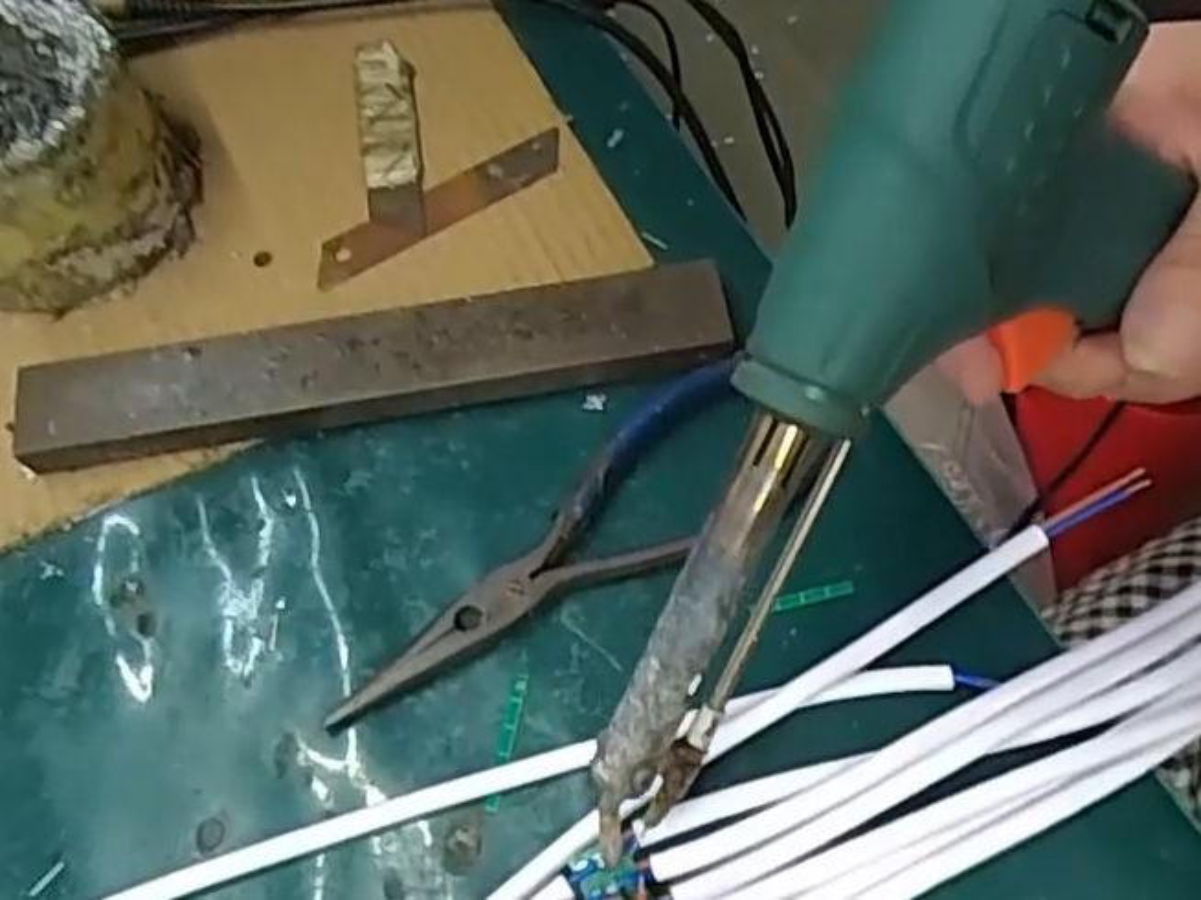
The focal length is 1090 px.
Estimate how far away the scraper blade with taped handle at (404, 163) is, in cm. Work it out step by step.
Endpoints: (364, 45), (364, 273)
Real span ≈ 7.7 cm
Span in pixels = 273 − 45 = 228 px
Depth = focal length × real span / span in pixels = 1090 × 7.7 / 228 = 36.8 cm
